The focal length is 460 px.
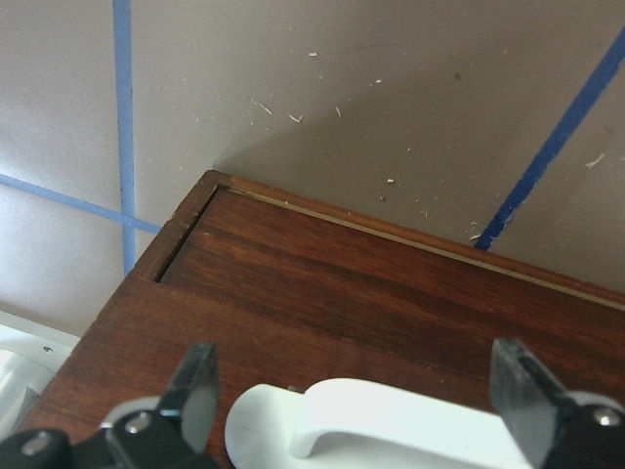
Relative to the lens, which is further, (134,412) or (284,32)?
(284,32)

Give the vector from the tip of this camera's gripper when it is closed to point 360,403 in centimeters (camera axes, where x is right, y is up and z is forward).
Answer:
(0.5, -2.9, 2.3)

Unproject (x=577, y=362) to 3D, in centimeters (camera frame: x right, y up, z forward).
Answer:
(13.8, -6.9, 24.4)

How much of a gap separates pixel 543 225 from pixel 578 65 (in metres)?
0.094

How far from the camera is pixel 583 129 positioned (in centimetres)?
23.1

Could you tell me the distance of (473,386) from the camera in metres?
0.214

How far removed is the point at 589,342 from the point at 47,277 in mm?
426

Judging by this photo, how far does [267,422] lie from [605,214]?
0.707 feet

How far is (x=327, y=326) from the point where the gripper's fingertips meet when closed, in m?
0.064

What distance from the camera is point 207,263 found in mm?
236

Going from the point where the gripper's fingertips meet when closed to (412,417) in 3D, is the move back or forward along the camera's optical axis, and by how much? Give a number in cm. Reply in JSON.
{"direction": "forward", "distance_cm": 2.2}

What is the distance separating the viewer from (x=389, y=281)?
254mm

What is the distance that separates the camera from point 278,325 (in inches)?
8.53

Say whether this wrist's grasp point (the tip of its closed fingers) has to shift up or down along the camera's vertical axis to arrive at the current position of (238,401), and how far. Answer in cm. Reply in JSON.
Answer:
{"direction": "down", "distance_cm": 3.3}

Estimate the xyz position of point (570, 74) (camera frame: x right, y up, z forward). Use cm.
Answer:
(11.9, 7.5, 21.6)

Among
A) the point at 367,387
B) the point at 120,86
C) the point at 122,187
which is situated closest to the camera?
the point at 367,387

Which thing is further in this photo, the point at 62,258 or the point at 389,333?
the point at 62,258

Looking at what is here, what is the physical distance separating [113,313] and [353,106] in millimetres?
157

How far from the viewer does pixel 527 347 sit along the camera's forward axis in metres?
0.243

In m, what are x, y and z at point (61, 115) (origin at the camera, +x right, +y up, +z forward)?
(-0.166, 0.076, 0.292)

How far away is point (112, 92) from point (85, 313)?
0.248 meters

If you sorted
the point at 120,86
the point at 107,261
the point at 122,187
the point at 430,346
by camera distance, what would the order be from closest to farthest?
the point at 430,346
the point at 120,86
the point at 122,187
the point at 107,261

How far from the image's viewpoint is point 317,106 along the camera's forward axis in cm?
25.2

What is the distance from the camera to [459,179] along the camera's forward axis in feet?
0.861

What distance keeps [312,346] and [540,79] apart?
0.168m

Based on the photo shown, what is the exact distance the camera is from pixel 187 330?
0.665ft

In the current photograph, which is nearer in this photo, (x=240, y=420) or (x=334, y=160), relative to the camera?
(x=240, y=420)
